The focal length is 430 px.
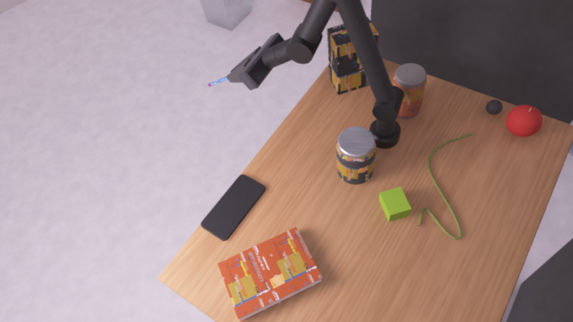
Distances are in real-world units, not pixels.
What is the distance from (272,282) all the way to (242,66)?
0.452 m

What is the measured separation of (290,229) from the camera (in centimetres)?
86.9

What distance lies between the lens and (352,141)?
85.9 centimetres

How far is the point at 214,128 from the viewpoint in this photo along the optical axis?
223.5 cm

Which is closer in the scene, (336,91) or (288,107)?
(336,91)

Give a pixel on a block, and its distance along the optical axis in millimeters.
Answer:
(394, 204), 864 millimeters

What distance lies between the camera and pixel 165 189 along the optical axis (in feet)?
6.765

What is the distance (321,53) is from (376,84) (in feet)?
5.496

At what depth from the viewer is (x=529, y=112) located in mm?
907

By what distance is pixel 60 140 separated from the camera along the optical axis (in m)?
2.317

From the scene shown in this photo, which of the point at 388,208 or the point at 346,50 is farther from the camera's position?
the point at 346,50

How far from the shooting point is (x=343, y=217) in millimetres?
896

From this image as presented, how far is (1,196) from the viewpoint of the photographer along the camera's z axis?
2156 millimetres

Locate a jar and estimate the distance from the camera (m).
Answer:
(355, 155), 0.841 m

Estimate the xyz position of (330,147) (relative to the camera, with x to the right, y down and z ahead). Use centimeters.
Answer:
(10.3, -3.2, 99.8)

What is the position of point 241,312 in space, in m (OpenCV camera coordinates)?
(-0.084, 0.281, 0.790)

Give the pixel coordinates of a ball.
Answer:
(494,107)

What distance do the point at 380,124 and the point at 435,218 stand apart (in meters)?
0.229

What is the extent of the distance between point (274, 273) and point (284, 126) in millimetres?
379

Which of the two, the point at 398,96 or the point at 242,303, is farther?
the point at 398,96
